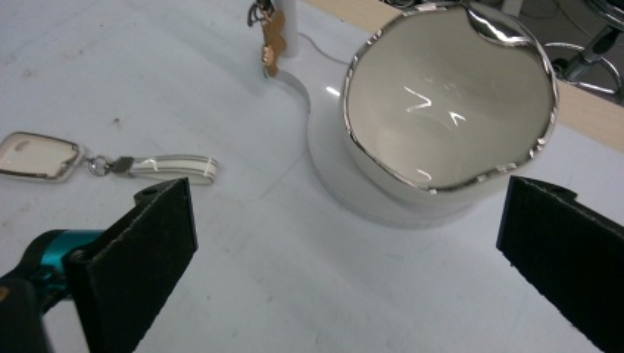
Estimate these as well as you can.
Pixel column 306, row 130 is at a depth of 0.294 m.
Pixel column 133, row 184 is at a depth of 0.270 m.
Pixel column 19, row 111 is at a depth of 0.309 m.
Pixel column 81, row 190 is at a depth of 0.267 m.
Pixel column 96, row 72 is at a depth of 0.332 m.
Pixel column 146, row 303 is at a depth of 0.071 m.
